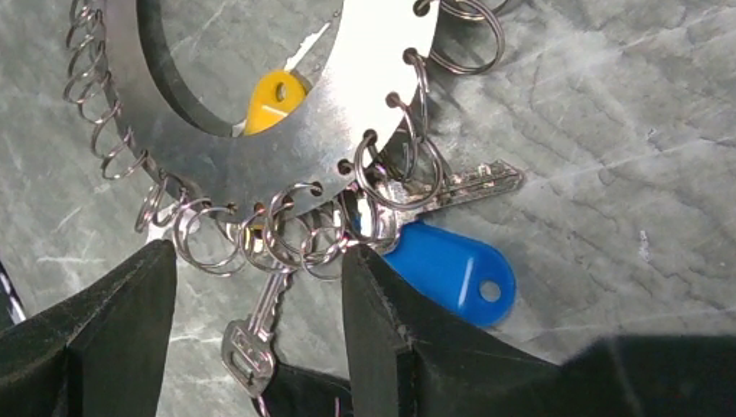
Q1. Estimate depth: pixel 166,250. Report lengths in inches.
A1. approx. 5.3 inches

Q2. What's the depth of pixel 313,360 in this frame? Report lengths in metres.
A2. approx. 0.200 metres

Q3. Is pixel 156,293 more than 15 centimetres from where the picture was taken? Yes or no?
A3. no

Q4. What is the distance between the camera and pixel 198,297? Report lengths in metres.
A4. approx. 0.222 metres

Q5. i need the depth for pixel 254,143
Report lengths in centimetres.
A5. approx. 18.3 centimetres

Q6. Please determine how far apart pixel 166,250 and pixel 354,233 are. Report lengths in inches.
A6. approx. 2.3 inches

